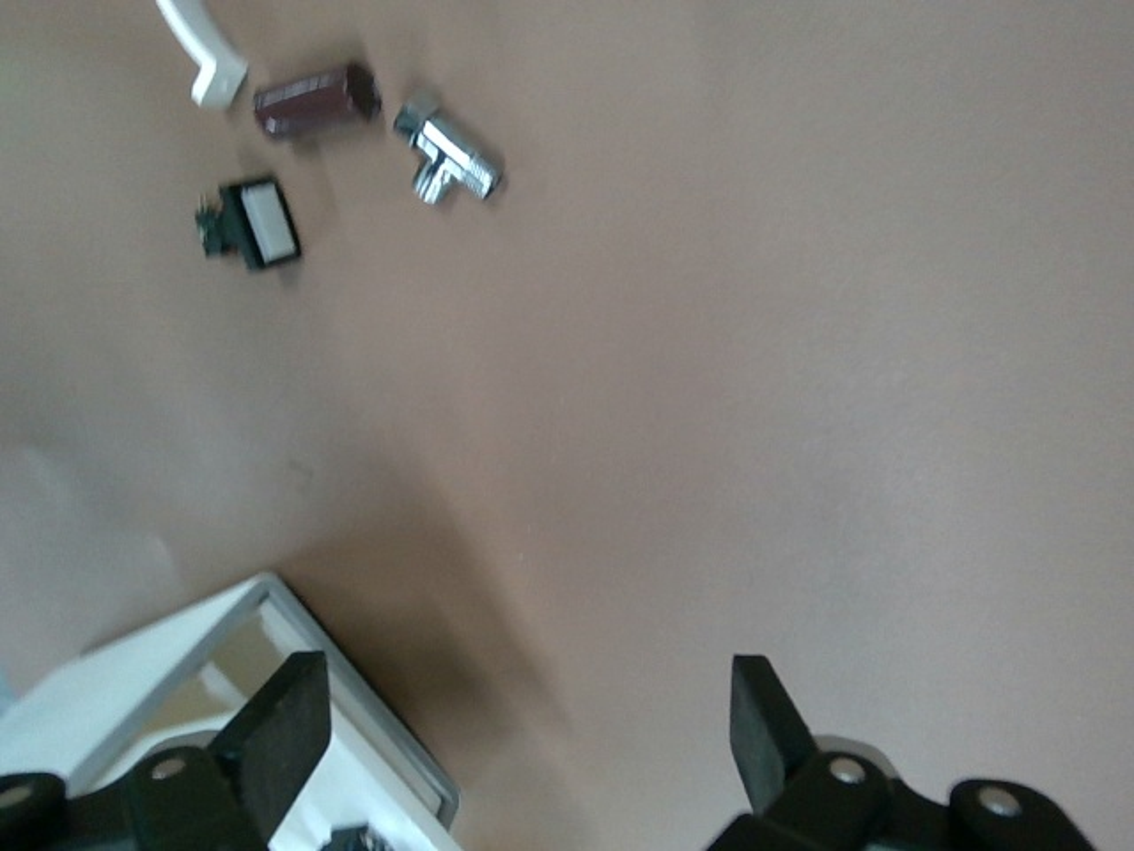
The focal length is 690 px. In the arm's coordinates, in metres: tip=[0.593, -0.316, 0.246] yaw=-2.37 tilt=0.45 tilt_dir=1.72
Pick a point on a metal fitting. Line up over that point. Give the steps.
Metal fitting: pixel (454, 158)
Going straight down, the gripper lands at: (673, 352)
Offset right in the picture ≈ -0.113 m
Offset up in the picture ≈ 0.103 m
Picture right, in the arm's axes = (cos(yaw), sin(yaw)) = (cos(-2.37), sin(-2.37)) = (-0.717, -0.697)
Picture up, in the arm's axes = (-sin(yaw), cos(yaw)) = (0.697, -0.717)
Move = offset right · picture right + offset up · picture up = -0.113 · (-0.717, -0.697) + 0.103 · (0.697, -0.717) = (0.153, 0.005) m
New position = tip + move = (0.593, -0.316) + (0.153, 0.005) = (0.746, -0.311) m
Length of the move = √(0.153² + 0.005²) = 0.153 m
Lined up already (within 0.02 m)? 0.153 ≥ 0.02, so no
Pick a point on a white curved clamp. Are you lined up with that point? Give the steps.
White curved clamp: pixel (218, 80)
Going straight down, the gripper lands at: (673, 352)
Offset right in the picture ≈ -0.249 m
Offset up in the picture ≈ 0.143 m
Picture right, in the arm's axes = (cos(yaw), sin(yaw)) = (cos(-2.37), sin(-2.37)) = (-0.717, -0.697)
Picture up, in the arm's axes = (-sin(yaw), cos(yaw)) = (0.697, -0.717)
Move = offset right · picture right + offset up · picture up = -0.249 · (-0.717, -0.697) + 0.143 · (0.697, -0.717) = (0.278, 0.071) m
New position = tip + move = (0.593, -0.316) + (0.278, 0.071) = (0.871, -0.245) m
Length of the move = √(0.278² + 0.071²) = 0.287 m
Lined up (within 0.02 m)? 0.287 ≥ 0.02, so no
